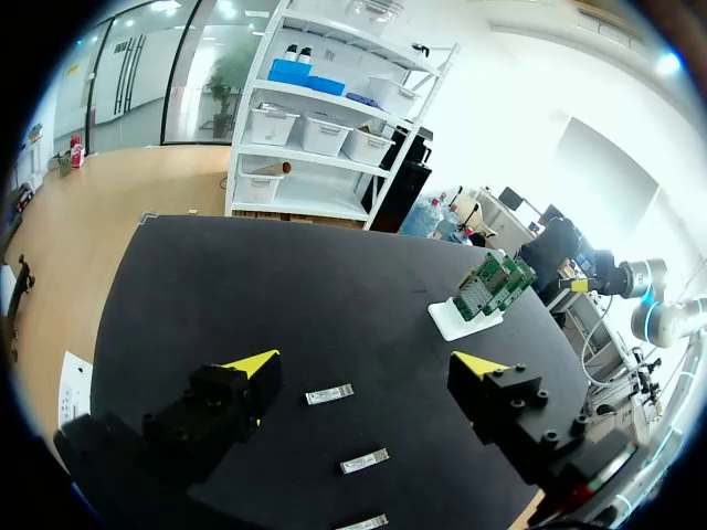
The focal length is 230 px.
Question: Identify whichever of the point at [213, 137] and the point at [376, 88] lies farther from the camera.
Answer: point at [213, 137]

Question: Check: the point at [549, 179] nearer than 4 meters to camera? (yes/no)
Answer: Yes

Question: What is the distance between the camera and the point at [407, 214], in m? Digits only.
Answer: 2.09

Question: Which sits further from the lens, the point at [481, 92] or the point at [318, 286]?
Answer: point at [481, 92]

